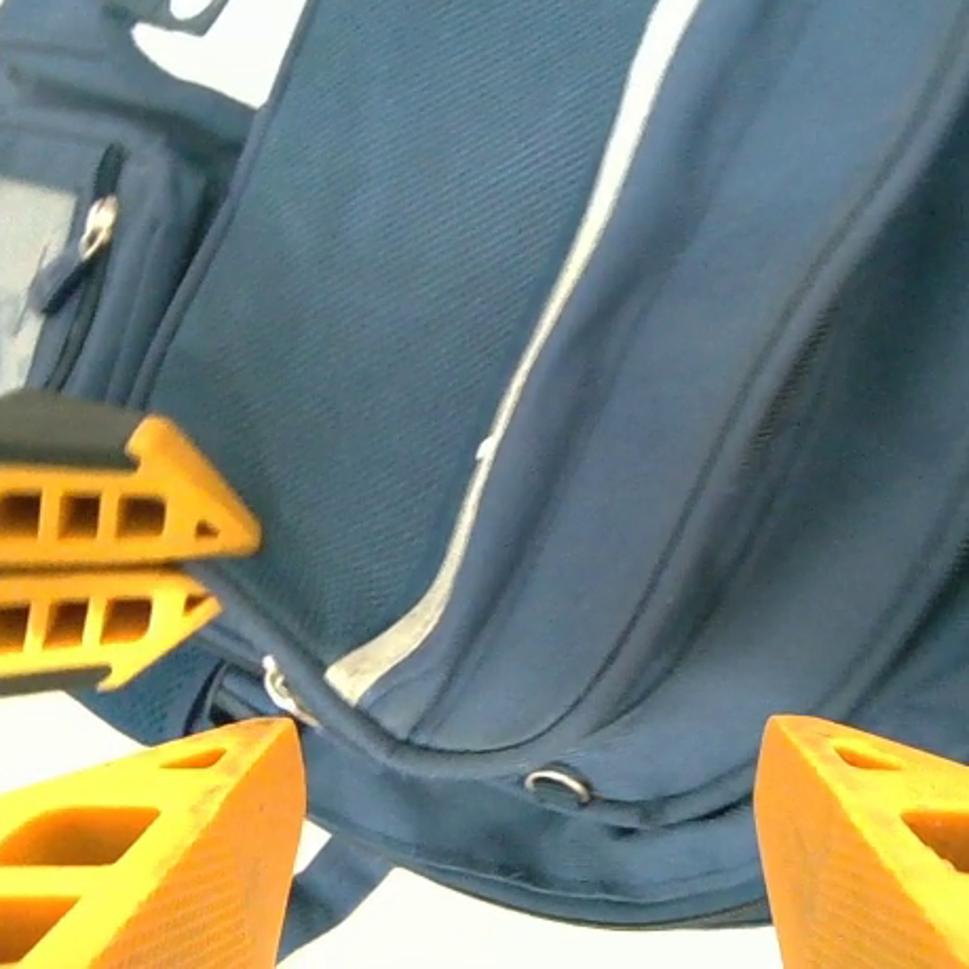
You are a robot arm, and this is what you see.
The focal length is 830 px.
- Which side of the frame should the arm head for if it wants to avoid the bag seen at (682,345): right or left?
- Left
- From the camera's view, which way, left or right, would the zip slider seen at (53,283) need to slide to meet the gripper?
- Right
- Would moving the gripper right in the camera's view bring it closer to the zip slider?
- No
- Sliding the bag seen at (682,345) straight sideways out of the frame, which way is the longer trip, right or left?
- Left
